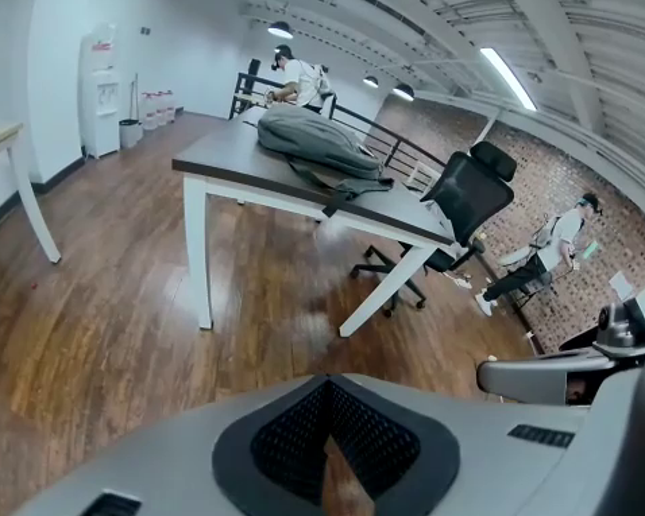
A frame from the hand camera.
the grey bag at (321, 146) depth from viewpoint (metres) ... 0.55
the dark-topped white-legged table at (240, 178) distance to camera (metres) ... 0.40
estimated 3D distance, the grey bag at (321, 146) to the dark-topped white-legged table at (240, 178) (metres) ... 0.28
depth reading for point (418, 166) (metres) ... 3.32
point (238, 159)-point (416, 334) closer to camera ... point (238, 159)
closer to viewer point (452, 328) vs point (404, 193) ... point (404, 193)
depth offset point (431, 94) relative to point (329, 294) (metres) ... 2.86
